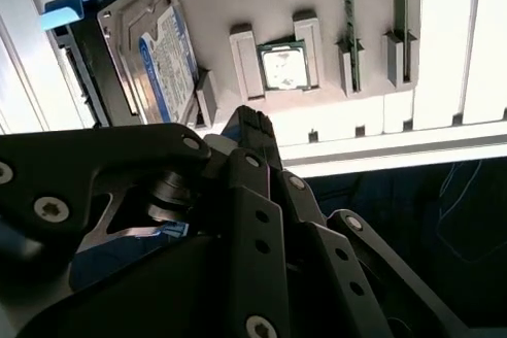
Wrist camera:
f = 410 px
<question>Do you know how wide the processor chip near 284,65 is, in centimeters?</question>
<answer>3.3 centimeters.</answer>
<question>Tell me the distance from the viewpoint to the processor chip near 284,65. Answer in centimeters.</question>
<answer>31.0 centimeters.</answer>
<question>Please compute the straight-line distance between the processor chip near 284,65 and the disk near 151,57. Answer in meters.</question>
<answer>0.128 meters.</answer>
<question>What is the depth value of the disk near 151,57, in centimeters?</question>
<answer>21.6 centimeters.</answer>
